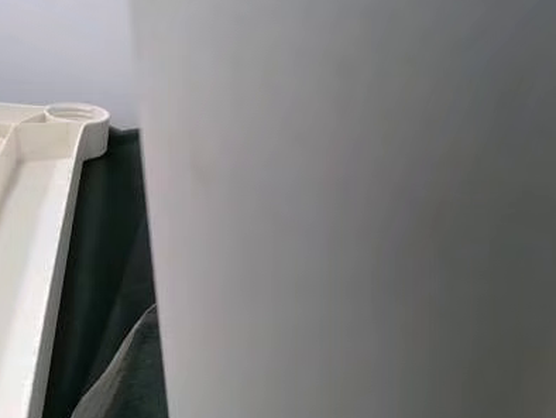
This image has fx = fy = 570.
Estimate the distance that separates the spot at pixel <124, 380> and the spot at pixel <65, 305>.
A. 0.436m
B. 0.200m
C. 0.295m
C
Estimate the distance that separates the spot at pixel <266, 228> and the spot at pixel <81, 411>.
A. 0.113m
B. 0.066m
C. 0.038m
C
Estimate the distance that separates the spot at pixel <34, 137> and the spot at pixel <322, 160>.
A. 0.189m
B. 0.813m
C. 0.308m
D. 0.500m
D
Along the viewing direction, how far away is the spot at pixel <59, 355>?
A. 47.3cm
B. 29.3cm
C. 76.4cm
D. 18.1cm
B
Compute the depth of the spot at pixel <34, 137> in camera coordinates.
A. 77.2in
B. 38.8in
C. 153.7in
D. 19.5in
D
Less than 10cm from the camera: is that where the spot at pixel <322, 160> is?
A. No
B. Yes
B
